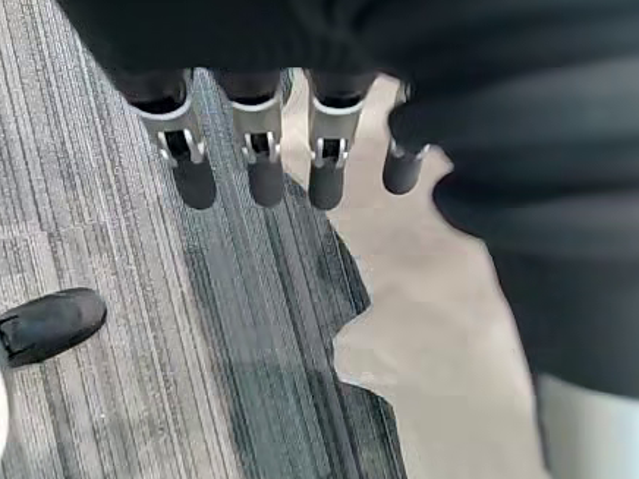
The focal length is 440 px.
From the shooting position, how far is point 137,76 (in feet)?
0.332

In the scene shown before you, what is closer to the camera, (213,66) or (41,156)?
(213,66)

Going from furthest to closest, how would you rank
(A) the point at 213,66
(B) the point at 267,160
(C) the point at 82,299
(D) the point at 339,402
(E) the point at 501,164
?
(D) the point at 339,402 → (C) the point at 82,299 → (B) the point at 267,160 → (A) the point at 213,66 → (E) the point at 501,164

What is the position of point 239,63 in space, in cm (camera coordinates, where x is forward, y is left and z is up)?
(8.9, 1.6, 3.5)

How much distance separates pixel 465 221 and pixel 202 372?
0.535 m

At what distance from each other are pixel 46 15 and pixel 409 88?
2.061 ft

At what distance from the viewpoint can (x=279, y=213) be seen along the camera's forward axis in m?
0.638

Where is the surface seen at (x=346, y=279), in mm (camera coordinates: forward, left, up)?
(676, -40, -60)

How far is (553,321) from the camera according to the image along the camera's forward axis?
70mm

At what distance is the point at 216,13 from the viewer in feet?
0.248

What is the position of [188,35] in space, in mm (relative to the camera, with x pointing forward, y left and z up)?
(82, 24, 38)

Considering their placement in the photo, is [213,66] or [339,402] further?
[339,402]

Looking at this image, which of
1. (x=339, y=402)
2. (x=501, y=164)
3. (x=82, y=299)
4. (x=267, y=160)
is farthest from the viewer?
(x=339, y=402)

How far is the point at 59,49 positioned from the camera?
0.531m

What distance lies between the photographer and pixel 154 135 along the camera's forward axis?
0.443 feet

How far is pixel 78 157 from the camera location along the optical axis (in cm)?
52.0

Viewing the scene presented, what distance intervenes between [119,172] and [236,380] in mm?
304

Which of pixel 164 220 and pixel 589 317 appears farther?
pixel 164 220

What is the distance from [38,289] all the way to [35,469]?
0.193 metres

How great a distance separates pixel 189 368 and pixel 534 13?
559 millimetres

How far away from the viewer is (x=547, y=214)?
63 mm

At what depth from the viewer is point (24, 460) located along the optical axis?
0.453m

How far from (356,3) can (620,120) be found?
3.7 centimetres
